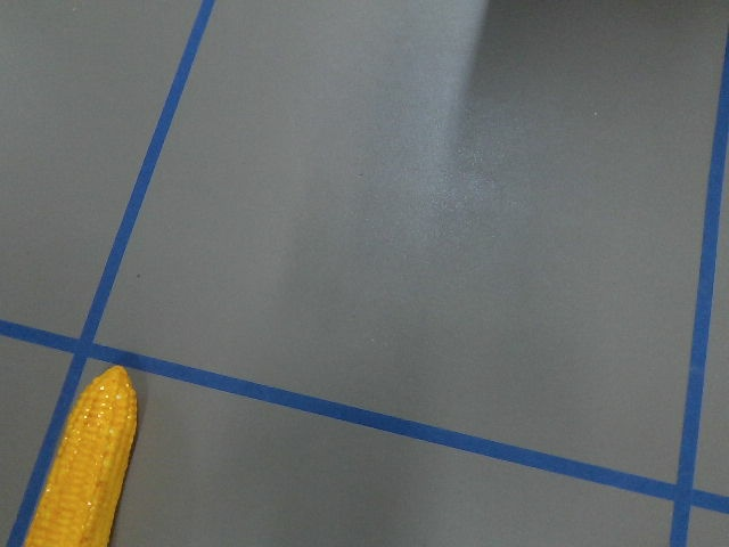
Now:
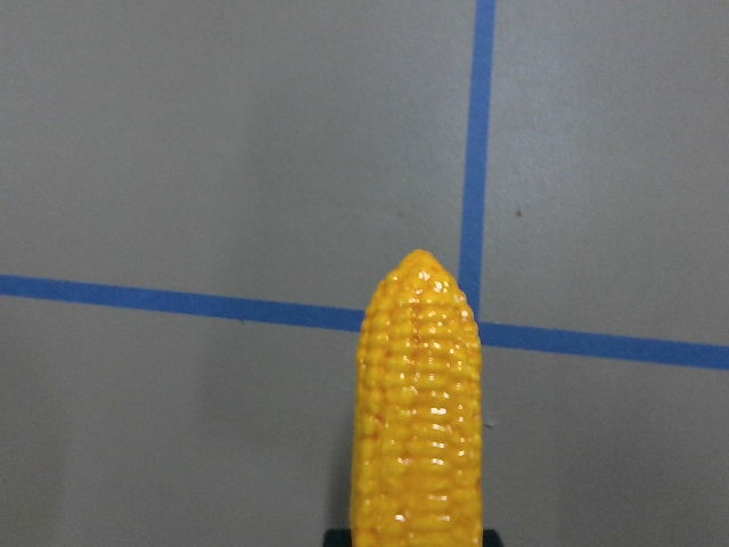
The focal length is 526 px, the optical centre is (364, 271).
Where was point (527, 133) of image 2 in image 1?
[158, 221]
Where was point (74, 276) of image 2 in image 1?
out of view
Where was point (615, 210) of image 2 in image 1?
[197, 281]
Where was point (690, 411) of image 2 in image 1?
[202, 416]
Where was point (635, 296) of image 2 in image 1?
[191, 340]
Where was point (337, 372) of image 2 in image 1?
[1, 364]
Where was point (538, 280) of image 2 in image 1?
[136, 321]
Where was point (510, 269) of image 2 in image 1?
[122, 312]
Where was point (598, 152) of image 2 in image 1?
[198, 240]
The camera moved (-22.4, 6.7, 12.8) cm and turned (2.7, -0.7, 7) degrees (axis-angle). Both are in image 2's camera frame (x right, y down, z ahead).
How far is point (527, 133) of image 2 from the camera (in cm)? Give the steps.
Match in image 1: (158, 221)
Lens distortion: small
With the camera's turn undone = (158, 221) rotated by (-2.7, 0.7, -7) degrees = (163, 271)
Parallax in x = 163 - 527 = -364 px
Pixels from centre = 163 - 364 = -201 px
Depth = (focal length * move right - pixels from centre * move ahead) / parallax = (526 * (-22.4) - (-201) * 12.8) / (-364) = (-11782.4 - (-2572.8)) / (-364) = -9209.6 / (-364) = 25.3 cm
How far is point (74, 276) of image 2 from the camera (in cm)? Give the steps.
Match in image 1: out of view, so can't triangulate
Estimated depth ≈ 25.5 cm
